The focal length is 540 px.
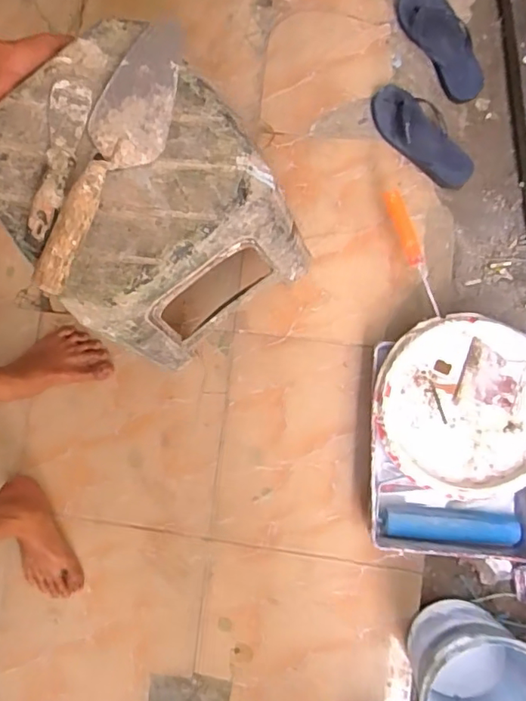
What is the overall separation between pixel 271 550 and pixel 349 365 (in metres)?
0.38

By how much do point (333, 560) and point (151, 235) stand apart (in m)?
0.74

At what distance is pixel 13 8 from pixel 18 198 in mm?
957

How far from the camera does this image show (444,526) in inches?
38.80

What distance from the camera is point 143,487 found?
106.1 centimetres

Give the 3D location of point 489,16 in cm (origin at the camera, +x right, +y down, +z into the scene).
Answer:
(43.9, -64.9, 105.4)

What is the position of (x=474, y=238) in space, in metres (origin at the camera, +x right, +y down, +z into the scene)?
(0.401, -0.215, 1.046)

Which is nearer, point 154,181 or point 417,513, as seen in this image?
point 154,181

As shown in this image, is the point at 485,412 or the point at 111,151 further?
the point at 485,412

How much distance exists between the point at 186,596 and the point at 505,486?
61.8 centimetres

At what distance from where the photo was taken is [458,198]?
41.10 inches

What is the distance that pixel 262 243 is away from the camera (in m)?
0.69

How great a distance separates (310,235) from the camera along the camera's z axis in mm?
1073

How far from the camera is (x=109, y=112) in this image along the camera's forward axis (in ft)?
1.85

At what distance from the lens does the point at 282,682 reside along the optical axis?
3.401 ft

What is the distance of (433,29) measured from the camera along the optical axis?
1.02 meters

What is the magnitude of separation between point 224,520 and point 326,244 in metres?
0.57

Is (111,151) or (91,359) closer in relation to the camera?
(111,151)

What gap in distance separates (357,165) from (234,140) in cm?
56.1

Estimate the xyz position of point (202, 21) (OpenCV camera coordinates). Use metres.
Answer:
(-0.128, -0.690, 1.101)

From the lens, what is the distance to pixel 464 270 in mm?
1044
